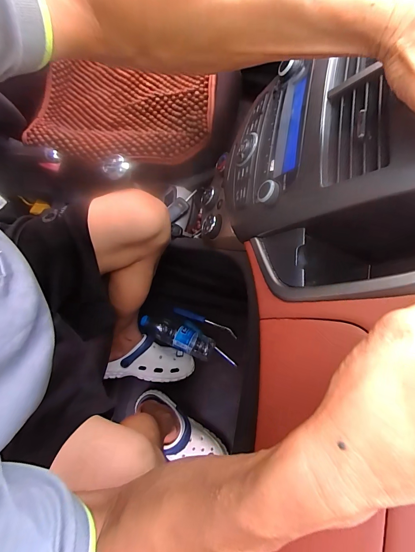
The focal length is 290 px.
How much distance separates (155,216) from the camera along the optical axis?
0.490m

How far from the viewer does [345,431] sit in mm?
132

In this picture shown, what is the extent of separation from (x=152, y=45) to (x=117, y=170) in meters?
0.280

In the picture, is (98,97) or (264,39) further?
(98,97)

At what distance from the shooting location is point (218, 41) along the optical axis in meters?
0.225

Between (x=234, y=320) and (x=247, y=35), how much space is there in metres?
0.669

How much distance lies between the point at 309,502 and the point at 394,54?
0.879ft

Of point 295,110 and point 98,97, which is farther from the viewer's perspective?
point 98,97

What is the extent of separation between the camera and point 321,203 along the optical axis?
0.885ft

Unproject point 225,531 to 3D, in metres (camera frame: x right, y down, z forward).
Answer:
(0.010, 0.145, 0.168)

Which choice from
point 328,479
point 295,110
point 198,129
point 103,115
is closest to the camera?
point 328,479

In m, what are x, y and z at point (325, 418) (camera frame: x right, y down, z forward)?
(0.057, 0.068, 0.141)

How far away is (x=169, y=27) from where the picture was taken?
223 mm

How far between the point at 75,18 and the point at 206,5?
0.098 meters

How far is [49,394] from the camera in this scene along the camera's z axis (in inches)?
16.83

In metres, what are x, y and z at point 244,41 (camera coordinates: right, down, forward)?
(0.028, -0.180, 0.222)

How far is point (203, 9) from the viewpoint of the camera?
21.0 cm

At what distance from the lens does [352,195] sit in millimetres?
246

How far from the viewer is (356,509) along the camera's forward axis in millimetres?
133

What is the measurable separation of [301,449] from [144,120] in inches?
28.62

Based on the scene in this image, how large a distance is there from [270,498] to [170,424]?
53.1 centimetres

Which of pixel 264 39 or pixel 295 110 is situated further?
pixel 295 110

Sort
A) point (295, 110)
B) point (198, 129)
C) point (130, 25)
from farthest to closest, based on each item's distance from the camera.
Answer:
point (198, 129) > point (295, 110) > point (130, 25)
